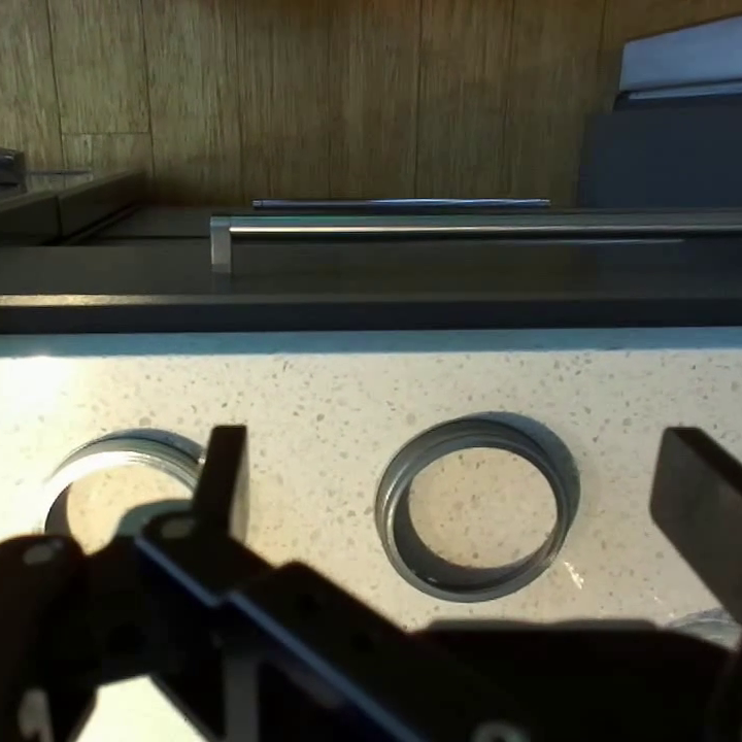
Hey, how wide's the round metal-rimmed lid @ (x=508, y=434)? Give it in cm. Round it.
~9 cm
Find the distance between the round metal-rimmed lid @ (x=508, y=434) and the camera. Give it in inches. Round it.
~13 in
